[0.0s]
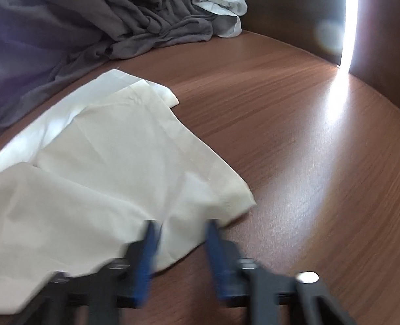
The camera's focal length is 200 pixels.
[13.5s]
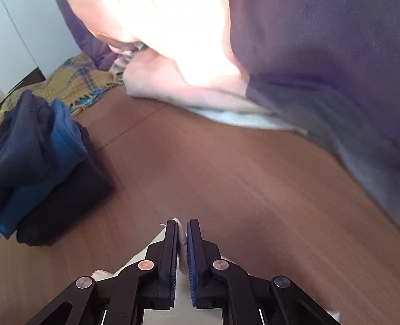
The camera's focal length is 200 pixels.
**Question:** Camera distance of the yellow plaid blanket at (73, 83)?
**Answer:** approximately 53.1 centimeters

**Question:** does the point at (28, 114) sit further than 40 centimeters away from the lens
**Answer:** no

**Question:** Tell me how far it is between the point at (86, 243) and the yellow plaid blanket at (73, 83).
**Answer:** approximately 55.7 centimeters

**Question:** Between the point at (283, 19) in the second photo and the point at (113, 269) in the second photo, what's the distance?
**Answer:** approximately 28.3 centimeters

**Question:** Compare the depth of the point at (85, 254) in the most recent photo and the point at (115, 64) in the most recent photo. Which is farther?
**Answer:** the point at (115, 64) in the most recent photo

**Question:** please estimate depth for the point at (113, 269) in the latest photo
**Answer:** approximately 17.8 centimeters

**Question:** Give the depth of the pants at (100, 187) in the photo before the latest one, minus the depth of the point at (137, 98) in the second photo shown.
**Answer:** -29.1 centimeters

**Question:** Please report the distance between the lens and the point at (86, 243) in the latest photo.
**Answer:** approximately 20.4 centimeters

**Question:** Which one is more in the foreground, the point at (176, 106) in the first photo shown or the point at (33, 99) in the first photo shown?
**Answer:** the point at (176, 106) in the first photo shown

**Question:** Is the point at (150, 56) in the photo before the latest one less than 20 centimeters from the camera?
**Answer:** no

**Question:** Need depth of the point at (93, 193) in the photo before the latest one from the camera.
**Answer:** approximately 12.2 centimeters

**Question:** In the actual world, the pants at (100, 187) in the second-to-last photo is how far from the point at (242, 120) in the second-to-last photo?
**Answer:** approximately 13.8 centimeters

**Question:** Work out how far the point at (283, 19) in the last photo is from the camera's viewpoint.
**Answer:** approximately 12.3 centimeters

